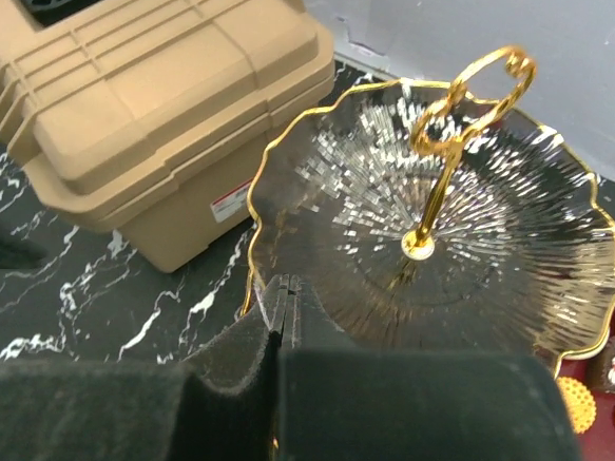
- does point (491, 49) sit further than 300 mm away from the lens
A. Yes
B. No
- A.
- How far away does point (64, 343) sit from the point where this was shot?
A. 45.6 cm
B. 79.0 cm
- A.
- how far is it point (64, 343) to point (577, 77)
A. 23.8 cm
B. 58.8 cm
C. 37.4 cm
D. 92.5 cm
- B.
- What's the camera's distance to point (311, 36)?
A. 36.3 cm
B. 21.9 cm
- A.
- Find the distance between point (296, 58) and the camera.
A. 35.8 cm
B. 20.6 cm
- A.
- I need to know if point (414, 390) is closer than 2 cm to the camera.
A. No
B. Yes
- A.
